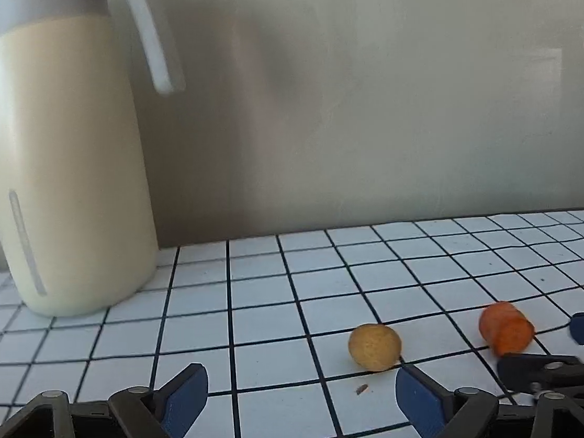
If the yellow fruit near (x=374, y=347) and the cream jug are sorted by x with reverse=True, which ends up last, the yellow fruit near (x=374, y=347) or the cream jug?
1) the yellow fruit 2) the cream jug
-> 2
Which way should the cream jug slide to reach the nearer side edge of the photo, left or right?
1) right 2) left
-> 2
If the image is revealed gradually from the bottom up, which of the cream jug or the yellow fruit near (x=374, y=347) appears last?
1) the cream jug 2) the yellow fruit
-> 1
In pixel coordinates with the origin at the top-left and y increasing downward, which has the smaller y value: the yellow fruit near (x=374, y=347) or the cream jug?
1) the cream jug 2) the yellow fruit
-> 1
